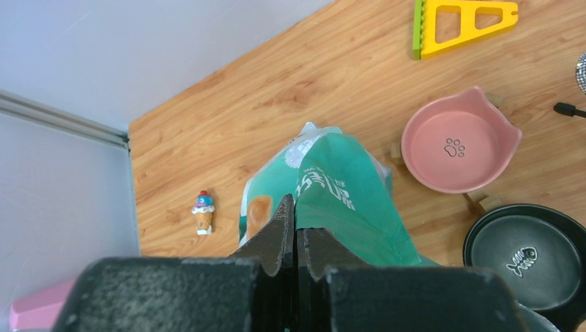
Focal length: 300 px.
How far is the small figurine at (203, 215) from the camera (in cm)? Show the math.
Real span ≈ 7.8 cm
Opposite edges: (203, 191), (203, 234)
Apparent span = 234 - 191 = 43 px
Depth = focal length * real span / apparent span = 300 * 7.8 / 43 = 54.4 cm
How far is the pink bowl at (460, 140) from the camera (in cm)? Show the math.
Real span ≈ 12.4 cm
Opposite edges: (423, 107), (492, 180)
Apparent span = sqrt((492 - 423)^2 + (180 - 107)^2) = 100 px
Depth = focal length * real span / apparent span = 300 * 12.4 / 100 = 37.2 cm
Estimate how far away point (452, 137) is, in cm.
40.1
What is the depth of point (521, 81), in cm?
40.3
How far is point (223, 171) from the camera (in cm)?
57.6
